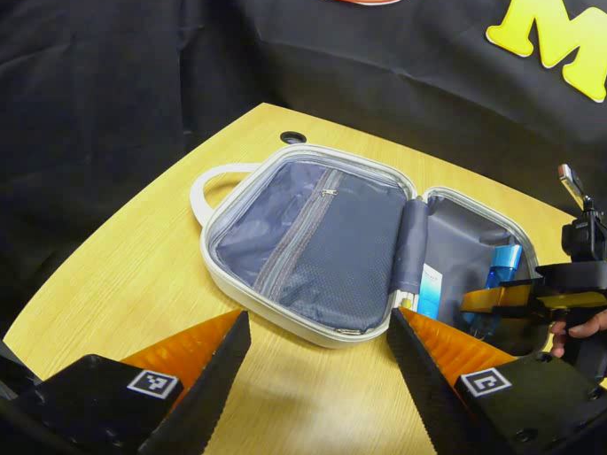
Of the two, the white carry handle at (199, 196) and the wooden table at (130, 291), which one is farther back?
The white carry handle
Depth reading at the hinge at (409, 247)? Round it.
Approximately 29 centimetres
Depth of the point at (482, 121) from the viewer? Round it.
Approximately 50 centimetres
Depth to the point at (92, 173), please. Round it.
Approximately 59 centimetres
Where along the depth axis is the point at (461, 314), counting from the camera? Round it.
Approximately 31 centimetres
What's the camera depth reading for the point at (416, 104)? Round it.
Approximately 53 centimetres
